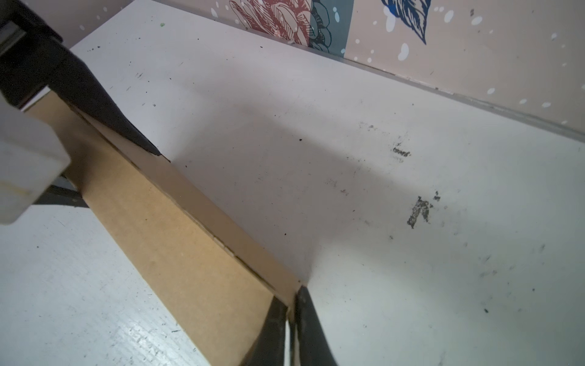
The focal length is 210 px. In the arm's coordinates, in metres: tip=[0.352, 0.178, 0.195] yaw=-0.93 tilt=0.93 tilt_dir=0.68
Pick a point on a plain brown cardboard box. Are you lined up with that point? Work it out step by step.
Plain brown cardboard box: at (214, 277)
Where the gripper would land if lowered straight down: (296, 292)
Gap right in the picture ≈ -0.042 m
Gap up in the picture ≈ 0.009 m
Picture right, in the arm's axes = (cos(yaw), sin(yaw)) = (cos(-0.93), sin(-0.93)) = (0.598, -0.802)
Picture up, in the arm's axes = (-sin(yaw), cos(yaw)) = (0.802, 0.598)
Move = gap right × picture right + gap up × picture up = -0.042 × (0.598, -0.802) + 0.009 × (0.802, 0.598) = (-0.018, 0.039) m
Target = tip + move = (0.352, 0.178) + (-0.018, 0.039) = (0.334, 0.217) m
Distance to move = √((-0.018)² + 0.039²) = 0.043 m
Lined up (within 0.02 m)? 0.043 ≥ 0.02, so no
